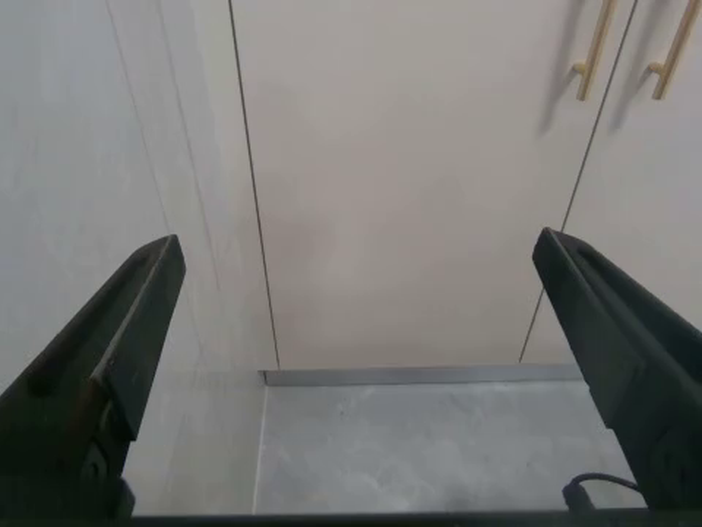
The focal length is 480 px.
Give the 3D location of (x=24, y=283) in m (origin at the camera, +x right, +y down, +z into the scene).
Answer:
(-0.132, 0.008, 0.185)

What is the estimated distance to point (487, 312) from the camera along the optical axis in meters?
0.73

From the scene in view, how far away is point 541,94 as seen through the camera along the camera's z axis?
1.761ft

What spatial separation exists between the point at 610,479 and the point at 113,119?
2.729 ft

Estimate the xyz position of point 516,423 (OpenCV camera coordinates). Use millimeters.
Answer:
(287, 279, 844)

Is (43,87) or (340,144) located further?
(340,144)

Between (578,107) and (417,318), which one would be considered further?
(417,318)

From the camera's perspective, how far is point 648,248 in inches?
27.28

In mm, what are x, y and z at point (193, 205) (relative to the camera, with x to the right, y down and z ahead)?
(-140, -51, 419)

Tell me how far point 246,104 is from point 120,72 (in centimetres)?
24.5

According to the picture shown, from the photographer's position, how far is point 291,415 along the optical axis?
0.83 metres

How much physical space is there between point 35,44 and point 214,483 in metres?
0.43

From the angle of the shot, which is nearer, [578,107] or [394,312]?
[578,107]

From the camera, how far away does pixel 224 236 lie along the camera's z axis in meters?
0.55

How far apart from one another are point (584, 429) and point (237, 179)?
2.346ft

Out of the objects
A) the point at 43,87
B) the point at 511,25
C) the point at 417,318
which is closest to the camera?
the point at 43,87

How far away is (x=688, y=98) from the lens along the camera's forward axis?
56.0 centimetres

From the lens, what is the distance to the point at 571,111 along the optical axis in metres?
0.55

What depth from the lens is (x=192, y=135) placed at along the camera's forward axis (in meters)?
0.41

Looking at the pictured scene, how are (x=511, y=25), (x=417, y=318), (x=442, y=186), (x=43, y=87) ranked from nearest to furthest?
1. (x=43, y=87)
2. (x=511, y=25)
3. (x=442, y=186)
4. (x=417, y=318)

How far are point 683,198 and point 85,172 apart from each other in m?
0.70

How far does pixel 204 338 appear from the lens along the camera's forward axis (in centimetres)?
44.8

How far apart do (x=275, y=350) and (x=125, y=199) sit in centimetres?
50.1
